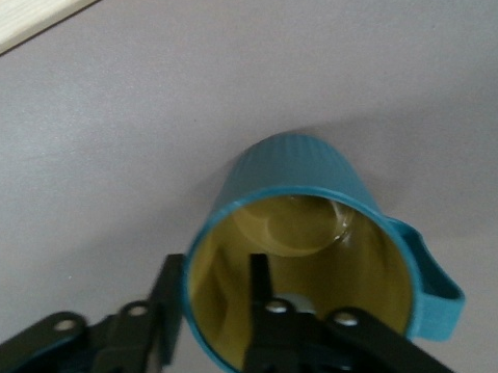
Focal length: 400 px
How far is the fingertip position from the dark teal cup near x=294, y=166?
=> approx. 2.2 inches
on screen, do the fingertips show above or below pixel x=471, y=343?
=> above
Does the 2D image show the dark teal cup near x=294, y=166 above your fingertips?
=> yes
